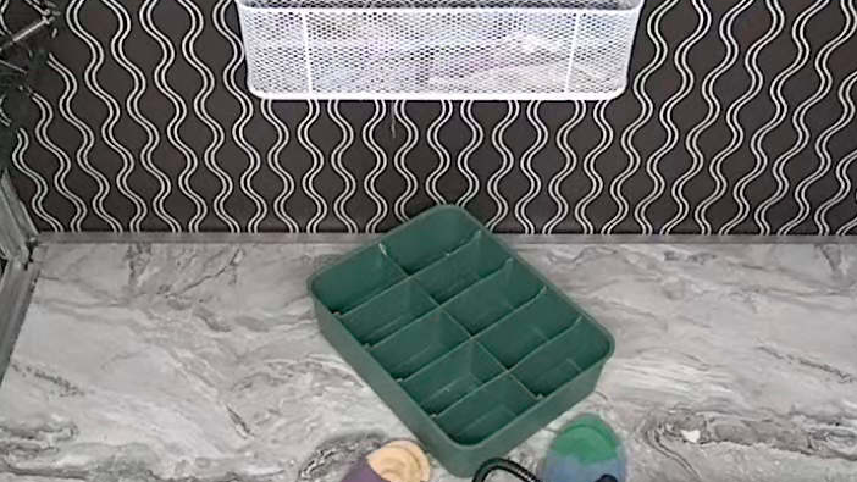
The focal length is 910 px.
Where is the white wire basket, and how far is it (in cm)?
(563, 28), 87.4 cm
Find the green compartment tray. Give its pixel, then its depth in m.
(452, 326), 1.054 m
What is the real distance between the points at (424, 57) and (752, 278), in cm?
53.3
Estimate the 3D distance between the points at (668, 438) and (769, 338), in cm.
21.0
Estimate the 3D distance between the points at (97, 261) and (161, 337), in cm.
17.1
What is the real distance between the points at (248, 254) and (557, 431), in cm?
47.7
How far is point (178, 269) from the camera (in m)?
1.20
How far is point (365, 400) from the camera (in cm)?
107.2
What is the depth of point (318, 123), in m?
1.14
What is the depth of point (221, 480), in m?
1.00
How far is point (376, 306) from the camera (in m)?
1.08
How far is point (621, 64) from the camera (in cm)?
92.3
